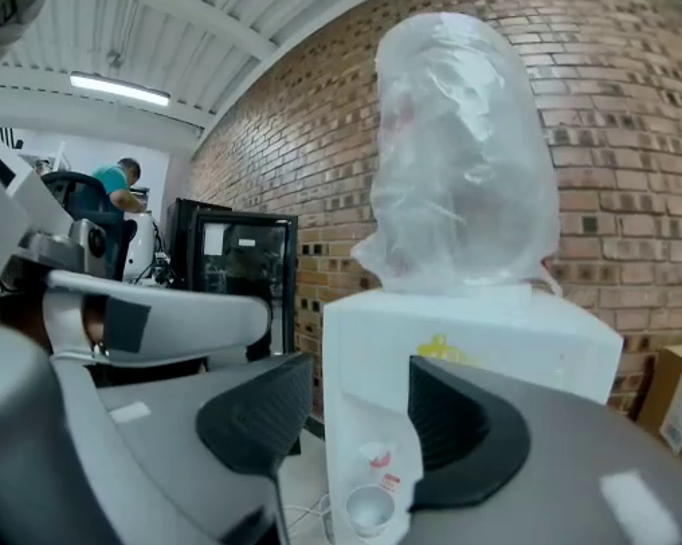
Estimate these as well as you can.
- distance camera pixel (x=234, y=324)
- 8.9 cm.
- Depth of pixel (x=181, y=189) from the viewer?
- About 279.8 cm from the camera.
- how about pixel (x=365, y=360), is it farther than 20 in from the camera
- No.
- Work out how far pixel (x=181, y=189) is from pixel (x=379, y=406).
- I'd say 402.8 cm.
